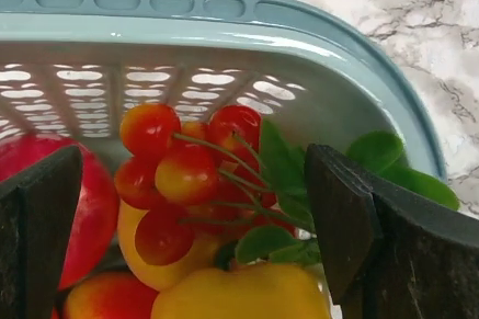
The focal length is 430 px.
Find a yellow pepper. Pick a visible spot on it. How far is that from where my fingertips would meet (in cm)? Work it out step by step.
Where the fingertips would meet: at (192, 153), depth ≈ 14.9 cm
Yellow pepper: at (243, 318), depth ≈ 15.4 cm
Forward = object depth - fingertip depth = 15.4 - 14.9 = 0.5 cm
Right of the fingertips ≈ 1.8 cm
Down from the fingertips ≈ 6.0 cm
Distance = sqrt(forward^2 + right^2 + down^2) = sqrt(0.5^2 + 1.8^2 + 6.0^2) = 6.3 cm
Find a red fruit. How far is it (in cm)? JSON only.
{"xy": [95, 209], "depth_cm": 20.3}
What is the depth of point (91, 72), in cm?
13.8
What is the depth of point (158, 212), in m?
0.18
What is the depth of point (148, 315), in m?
0.20
